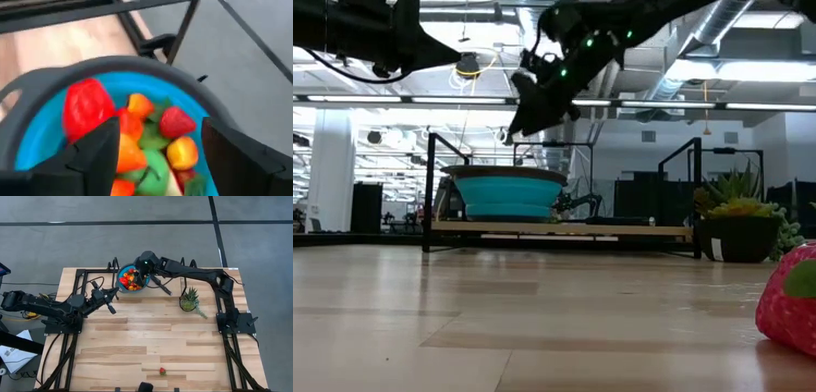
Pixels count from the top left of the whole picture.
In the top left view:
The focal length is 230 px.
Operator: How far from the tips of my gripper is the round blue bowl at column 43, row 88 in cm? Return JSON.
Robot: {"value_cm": 13.1}
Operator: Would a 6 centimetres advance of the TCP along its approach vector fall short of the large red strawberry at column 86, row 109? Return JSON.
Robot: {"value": true}
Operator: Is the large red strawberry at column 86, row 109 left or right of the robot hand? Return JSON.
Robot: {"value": "left"}
